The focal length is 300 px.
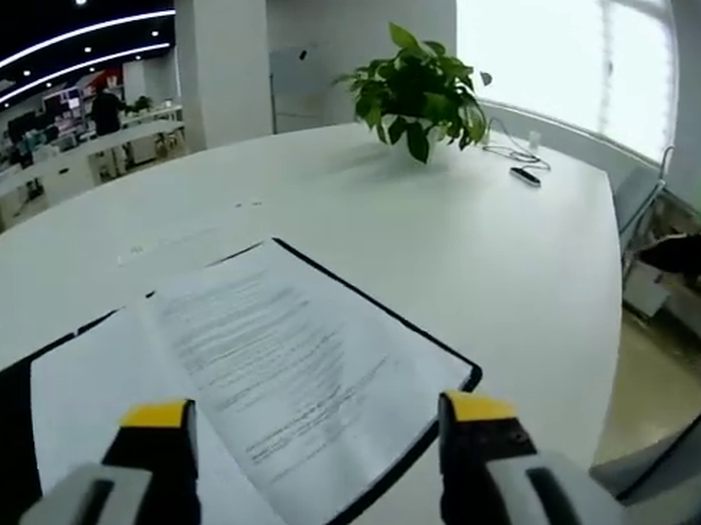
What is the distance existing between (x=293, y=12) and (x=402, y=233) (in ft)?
12.09

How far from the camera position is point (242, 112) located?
8.050ft

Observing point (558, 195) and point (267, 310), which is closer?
point (267, 310)

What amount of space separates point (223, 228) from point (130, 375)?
28.5 centimetres

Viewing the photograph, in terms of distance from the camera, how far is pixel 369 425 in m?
0.19

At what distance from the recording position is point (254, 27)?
2073 millimetres

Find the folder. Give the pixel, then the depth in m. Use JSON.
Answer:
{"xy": [272, 350], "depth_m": 0.244}

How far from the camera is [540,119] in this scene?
1.66 m

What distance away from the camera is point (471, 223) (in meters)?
0.49

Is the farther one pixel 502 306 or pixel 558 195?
pixel 558 195

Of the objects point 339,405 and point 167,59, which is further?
point 167,59

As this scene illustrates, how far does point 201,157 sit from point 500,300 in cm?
91.2

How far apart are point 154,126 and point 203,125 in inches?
17.59

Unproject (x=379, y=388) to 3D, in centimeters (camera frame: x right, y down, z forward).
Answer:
(2.4, 9.5, 21.7)

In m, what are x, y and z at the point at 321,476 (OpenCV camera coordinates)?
(-0.015, 0.137, 0.157)

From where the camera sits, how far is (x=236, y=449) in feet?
0.55

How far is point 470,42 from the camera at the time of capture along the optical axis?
1.74 meters

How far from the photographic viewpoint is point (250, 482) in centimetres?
14.9
